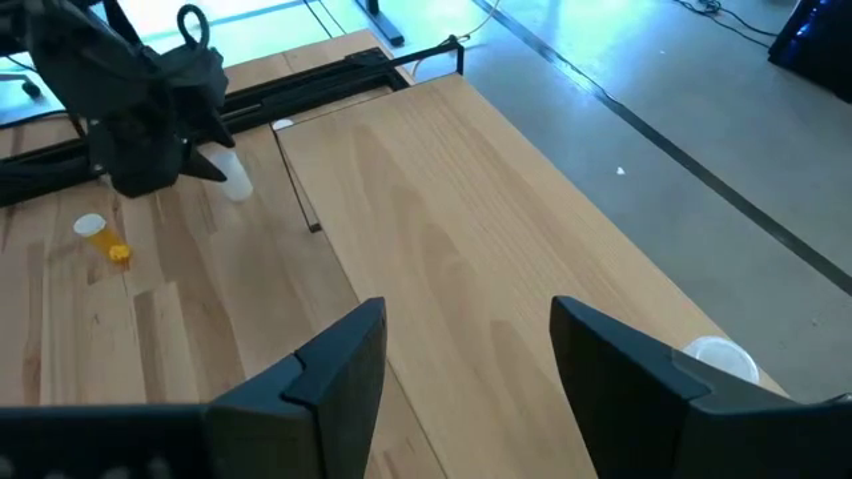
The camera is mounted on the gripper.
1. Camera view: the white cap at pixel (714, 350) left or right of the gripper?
From what I can see, right.
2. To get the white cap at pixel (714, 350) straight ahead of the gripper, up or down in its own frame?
It's down.
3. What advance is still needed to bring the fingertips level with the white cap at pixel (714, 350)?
It's 0.074 meters.
